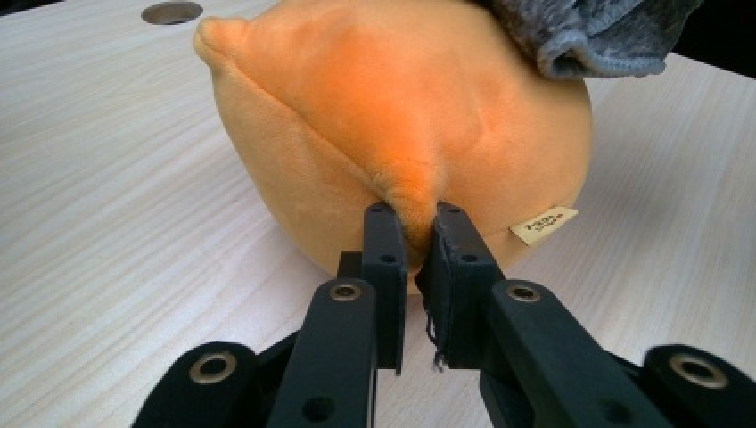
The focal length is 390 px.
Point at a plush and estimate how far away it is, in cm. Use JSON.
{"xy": [387, 102], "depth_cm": 8.9}
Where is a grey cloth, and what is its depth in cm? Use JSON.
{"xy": [555, 32], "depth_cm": 12.1}
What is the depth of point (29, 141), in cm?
21.7
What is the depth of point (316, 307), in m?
0.066
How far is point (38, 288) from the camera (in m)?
0.160
